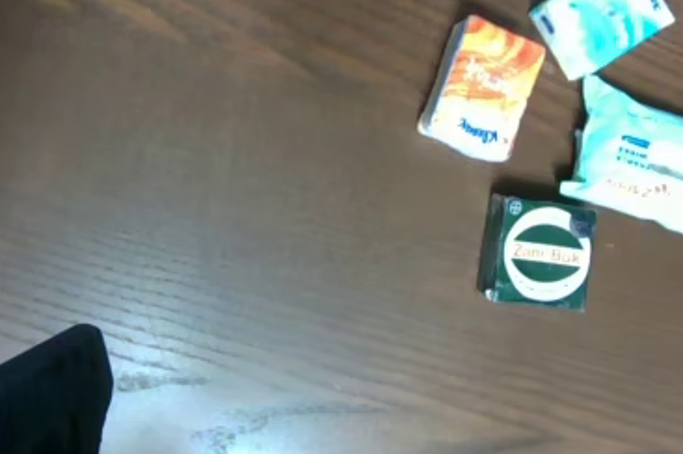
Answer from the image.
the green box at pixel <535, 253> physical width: 66 millimetres.
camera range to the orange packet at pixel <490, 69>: 351 millimetres.
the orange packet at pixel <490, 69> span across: 55 millimetres.
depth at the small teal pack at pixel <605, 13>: 368 millimetres.
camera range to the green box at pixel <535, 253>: 359 millimetres.
